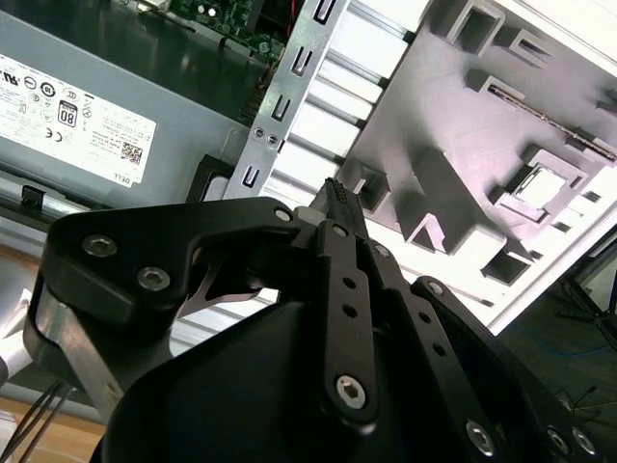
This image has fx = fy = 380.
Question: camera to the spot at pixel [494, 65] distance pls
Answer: roughly 309 millimeters

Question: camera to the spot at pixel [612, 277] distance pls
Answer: roughly 1306 millimeters

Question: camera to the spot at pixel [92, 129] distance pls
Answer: roughly 193 millimeters

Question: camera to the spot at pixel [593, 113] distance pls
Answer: roughly 327 millimeters

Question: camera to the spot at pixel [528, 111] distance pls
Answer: roughly 329 millimeters

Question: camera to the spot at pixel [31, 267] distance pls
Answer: roughly 421 millimeters

